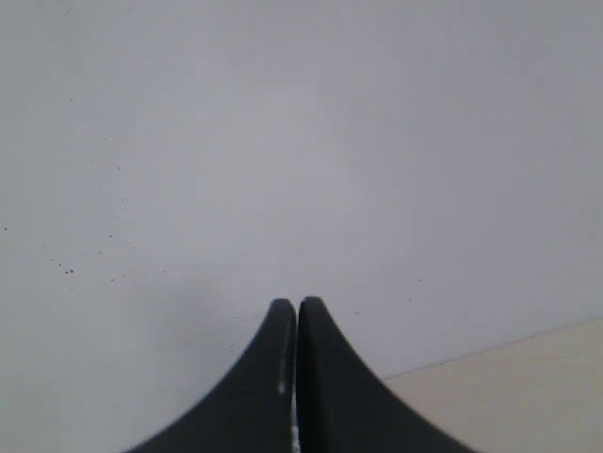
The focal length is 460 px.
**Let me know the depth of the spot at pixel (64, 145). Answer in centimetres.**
61.4 centimeters.

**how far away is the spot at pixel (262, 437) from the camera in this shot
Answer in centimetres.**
6.1 centimeters.

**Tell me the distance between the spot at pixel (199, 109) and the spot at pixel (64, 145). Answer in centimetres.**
18.8 centimeters.

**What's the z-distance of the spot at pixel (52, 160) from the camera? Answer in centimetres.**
61.9 centimeters.

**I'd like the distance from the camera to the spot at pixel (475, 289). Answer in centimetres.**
60.9 centimeters.

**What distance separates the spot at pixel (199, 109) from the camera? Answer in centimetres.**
58.7 centimeters.

